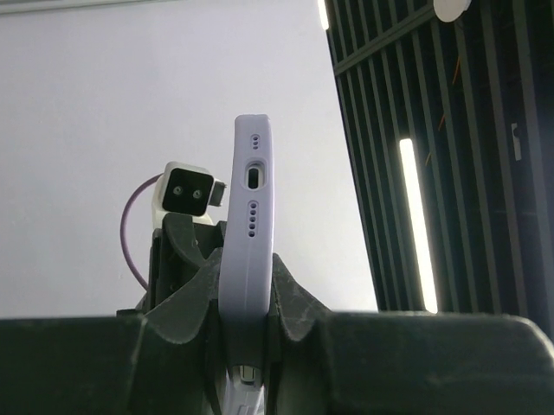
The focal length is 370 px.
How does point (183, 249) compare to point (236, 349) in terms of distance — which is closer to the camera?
point (236, 349)

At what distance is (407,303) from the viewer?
9.630ft

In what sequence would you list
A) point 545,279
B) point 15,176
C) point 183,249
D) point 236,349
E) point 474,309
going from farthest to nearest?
point 474,309, point 545,279, point 15,176, point 183,249, point 236,349

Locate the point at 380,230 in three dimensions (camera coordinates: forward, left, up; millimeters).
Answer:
(3055, -821, -184)

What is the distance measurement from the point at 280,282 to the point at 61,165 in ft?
2.63

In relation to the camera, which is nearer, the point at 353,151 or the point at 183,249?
the point at 183,249

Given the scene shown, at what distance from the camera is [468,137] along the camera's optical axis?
7.009ft

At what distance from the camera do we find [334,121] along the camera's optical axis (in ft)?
3.15

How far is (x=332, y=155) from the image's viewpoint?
96.5cm

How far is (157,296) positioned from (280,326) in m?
0.21

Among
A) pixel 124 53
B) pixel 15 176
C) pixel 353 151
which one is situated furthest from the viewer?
pixel 353 151

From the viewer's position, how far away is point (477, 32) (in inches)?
74.81

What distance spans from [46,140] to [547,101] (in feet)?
6.25

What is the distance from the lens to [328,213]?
97.0 centimetres

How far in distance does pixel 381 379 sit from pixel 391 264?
10.307ft

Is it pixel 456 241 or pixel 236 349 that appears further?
pixel 456 241

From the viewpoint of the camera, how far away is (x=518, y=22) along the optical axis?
5.405 ft

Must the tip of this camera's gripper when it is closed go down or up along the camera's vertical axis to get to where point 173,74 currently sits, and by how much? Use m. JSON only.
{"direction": "up", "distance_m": 0.316}

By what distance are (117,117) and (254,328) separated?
0.81 metres

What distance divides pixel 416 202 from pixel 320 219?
177.6 cm

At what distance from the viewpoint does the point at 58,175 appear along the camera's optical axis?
75.4 centimetres

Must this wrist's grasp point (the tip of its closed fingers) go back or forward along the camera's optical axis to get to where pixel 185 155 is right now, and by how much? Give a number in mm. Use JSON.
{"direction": "forward", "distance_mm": 692}

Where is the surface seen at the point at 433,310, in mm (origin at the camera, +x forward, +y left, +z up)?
(2634, -1066, -710)

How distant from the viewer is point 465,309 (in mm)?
2427

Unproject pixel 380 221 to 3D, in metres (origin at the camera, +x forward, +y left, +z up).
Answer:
(3.025, -0.813, -0.113)

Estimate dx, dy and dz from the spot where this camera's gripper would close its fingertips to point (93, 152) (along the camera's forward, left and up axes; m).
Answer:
(0.626, 0.381, 0.137)

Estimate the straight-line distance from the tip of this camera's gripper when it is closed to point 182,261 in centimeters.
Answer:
13.1
